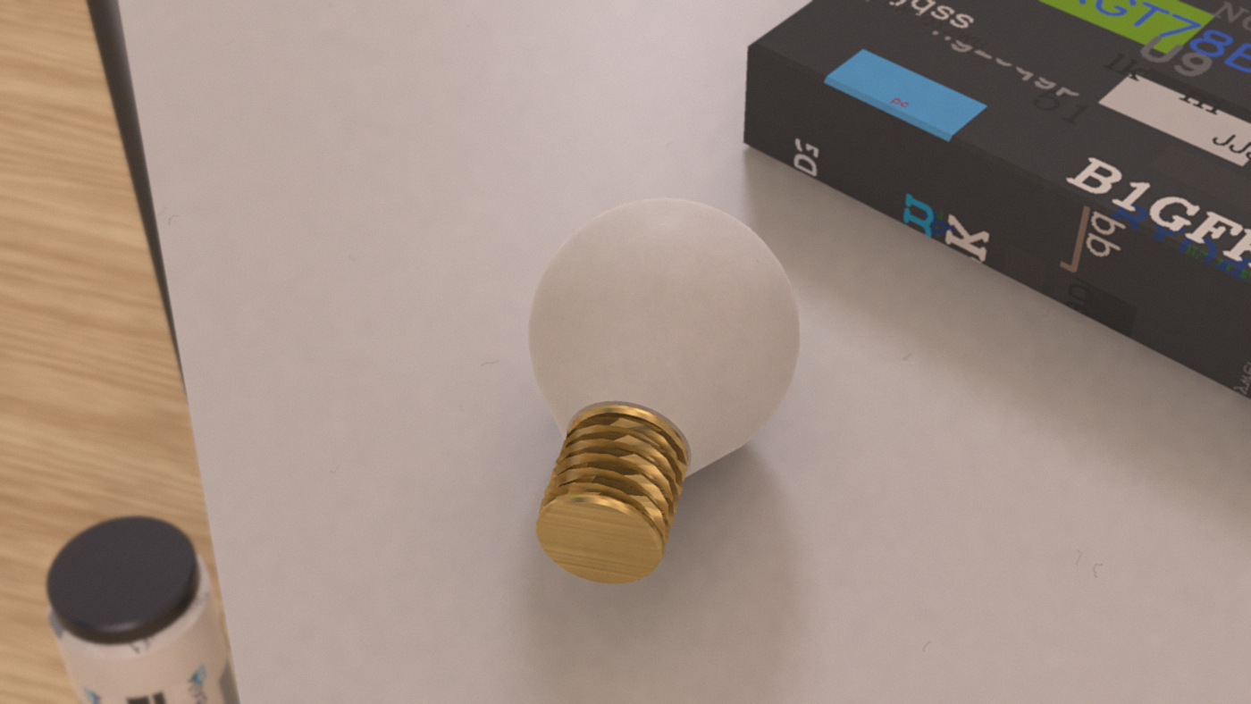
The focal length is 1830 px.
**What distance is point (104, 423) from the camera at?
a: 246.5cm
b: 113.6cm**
b

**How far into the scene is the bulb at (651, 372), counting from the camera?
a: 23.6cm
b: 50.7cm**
a

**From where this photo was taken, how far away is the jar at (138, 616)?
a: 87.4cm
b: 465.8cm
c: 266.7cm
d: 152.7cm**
a

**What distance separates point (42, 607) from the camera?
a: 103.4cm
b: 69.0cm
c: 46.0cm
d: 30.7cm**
a

